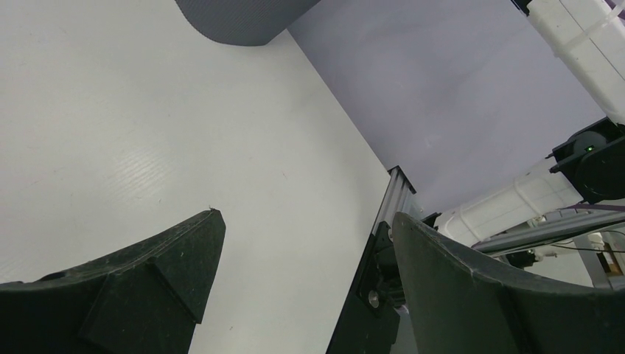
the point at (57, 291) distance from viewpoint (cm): 5.6
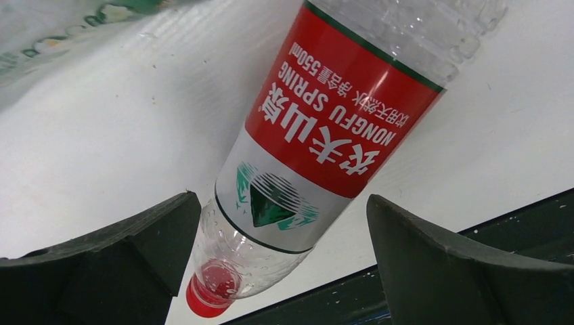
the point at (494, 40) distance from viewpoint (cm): 14.1
